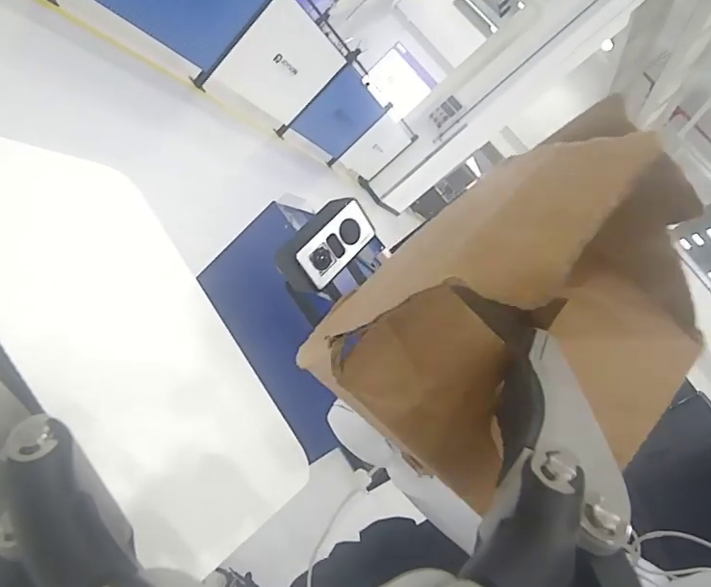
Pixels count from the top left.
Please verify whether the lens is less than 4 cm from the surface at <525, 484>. No.
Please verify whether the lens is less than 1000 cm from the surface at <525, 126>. Yes.
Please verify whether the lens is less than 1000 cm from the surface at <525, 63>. Yes.
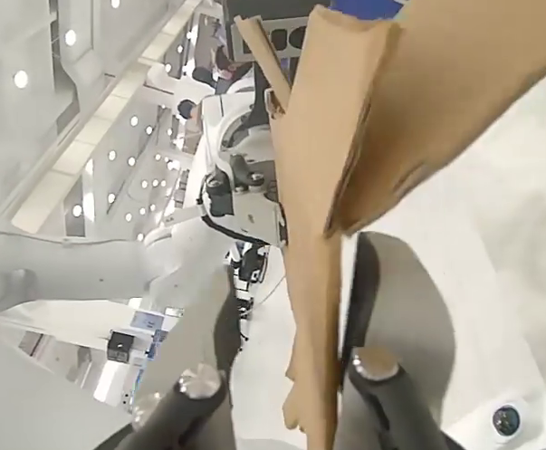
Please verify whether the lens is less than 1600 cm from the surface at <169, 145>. Yes.
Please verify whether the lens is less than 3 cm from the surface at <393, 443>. No.
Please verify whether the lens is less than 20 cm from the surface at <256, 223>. No.
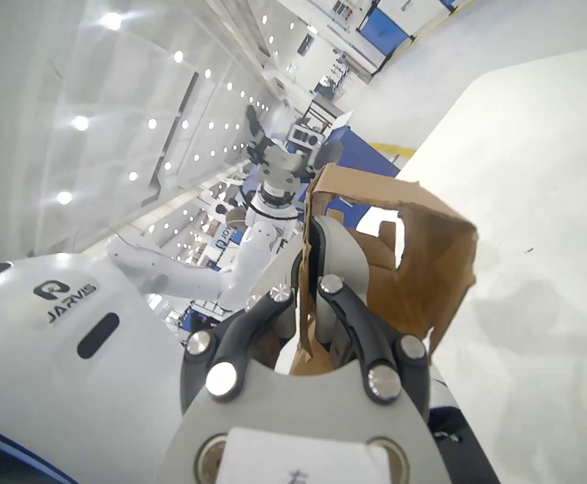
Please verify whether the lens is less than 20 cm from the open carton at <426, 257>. Yes.
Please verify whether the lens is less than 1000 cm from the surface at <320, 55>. Yes.
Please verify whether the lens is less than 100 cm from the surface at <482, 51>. No.
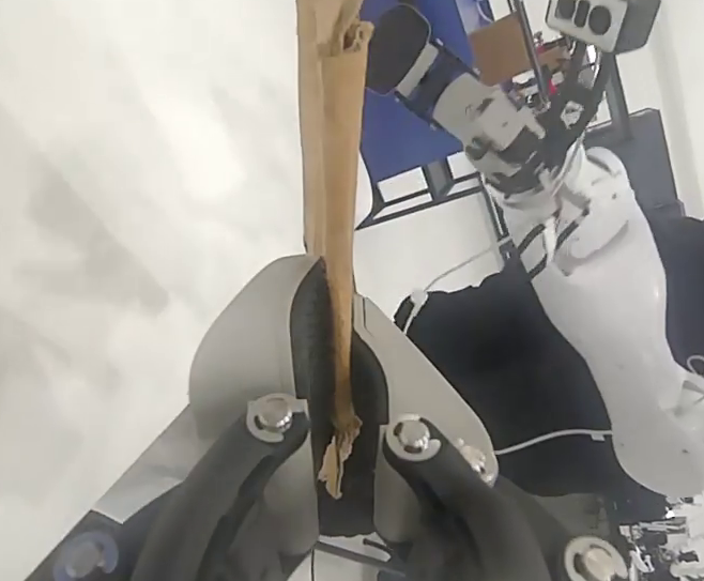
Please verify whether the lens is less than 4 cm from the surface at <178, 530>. No.
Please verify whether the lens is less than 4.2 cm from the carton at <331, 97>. No.
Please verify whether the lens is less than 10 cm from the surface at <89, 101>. No.
